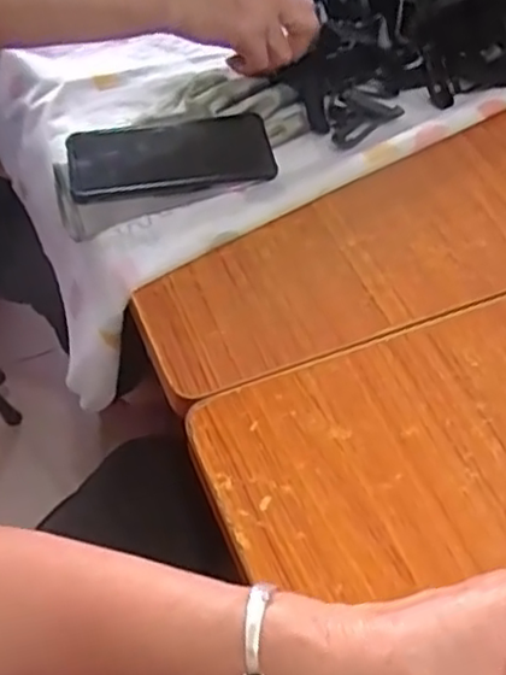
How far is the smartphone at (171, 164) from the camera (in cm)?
62.7
